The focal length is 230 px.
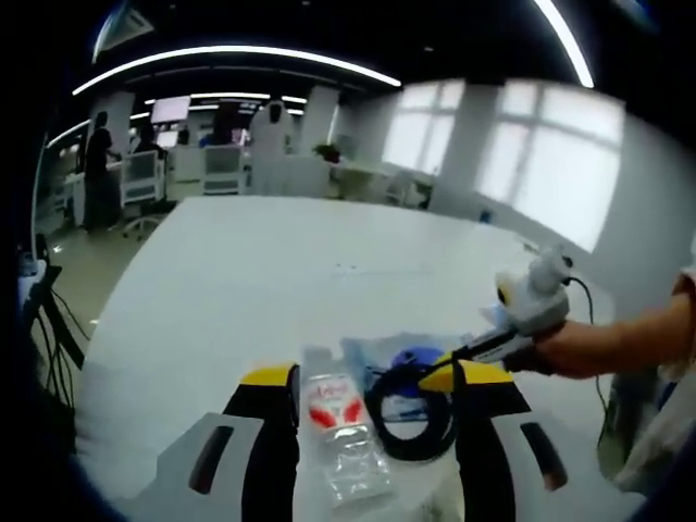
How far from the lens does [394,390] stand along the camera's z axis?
237mm

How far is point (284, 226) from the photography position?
1.975 ft

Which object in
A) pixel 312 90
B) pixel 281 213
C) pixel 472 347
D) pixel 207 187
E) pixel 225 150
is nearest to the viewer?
pixel 472 347

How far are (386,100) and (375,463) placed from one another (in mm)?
5375

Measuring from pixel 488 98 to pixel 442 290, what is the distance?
3212mm

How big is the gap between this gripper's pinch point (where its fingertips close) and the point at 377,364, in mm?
154

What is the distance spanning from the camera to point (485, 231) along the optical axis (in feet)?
4.315

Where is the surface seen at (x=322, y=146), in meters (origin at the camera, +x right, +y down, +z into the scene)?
(-0.767, -1.873, 3.145)

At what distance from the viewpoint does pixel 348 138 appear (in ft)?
16.956

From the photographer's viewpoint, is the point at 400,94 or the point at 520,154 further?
the point at 400,94

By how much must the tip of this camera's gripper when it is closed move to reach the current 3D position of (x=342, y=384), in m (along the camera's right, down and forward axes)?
(-0.024, 0.053, 0.062)

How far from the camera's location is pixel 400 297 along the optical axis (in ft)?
1.438

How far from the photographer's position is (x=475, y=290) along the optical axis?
1.779 ft

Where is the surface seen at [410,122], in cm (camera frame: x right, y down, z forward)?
(68.1, -260.2, 350.0)

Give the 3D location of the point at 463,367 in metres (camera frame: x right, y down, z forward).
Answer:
(0.045, 0.049, 0.100)

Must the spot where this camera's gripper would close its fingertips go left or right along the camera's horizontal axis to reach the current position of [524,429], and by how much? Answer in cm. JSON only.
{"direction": "right", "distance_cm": 5.4}

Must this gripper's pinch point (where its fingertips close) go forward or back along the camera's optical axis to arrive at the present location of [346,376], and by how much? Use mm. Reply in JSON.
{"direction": "forward", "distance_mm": 73}

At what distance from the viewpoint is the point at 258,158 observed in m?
2.068

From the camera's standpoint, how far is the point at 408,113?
3521 mm

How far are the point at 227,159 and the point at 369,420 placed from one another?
238.2 cm

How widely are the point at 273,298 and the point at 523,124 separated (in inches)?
119.77

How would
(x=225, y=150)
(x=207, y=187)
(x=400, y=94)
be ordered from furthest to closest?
(x=400, y=94) → (x=207, y=187) → (x=225, y=150)

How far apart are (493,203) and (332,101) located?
4.543 m

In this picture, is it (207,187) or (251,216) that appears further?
(207,187)

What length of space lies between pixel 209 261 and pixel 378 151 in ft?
15.104

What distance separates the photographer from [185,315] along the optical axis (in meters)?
0.246

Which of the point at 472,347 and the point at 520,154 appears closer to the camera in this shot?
the point at 472,347
